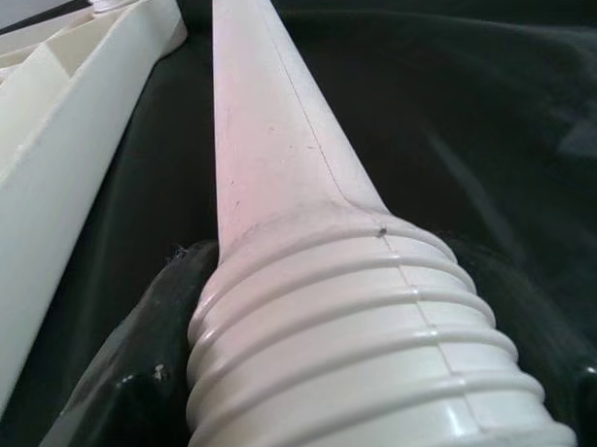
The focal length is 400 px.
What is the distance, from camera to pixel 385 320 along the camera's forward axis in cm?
5.8

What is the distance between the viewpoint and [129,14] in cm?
25.5

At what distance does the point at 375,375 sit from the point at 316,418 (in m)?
0.011

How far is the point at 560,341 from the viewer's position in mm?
61

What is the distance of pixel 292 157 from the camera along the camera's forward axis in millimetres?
81

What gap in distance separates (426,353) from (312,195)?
0.106 ft

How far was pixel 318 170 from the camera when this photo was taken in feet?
0.255

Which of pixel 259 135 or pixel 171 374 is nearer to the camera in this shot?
pixel 171 374

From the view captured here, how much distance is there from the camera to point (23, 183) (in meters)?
0.134

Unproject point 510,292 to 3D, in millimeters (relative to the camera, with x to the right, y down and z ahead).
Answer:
(36, 12, 67)

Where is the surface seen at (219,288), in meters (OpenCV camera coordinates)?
(-0.013, 0.010, 0.064)

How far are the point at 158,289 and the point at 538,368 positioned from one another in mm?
63

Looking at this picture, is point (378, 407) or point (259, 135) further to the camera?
point (259, 135)

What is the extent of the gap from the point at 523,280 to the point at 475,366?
1.9 centimetres

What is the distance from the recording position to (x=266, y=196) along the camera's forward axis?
0.076m

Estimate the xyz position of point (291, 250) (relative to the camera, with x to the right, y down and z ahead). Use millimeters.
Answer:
(-1, 4, 61)

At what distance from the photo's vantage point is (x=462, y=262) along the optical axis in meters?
0.074

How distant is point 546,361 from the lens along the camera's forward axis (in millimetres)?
61

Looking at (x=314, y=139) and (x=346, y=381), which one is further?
(x=314, y=139)

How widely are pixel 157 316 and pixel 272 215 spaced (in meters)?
0.026

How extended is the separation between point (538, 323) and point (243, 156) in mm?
65
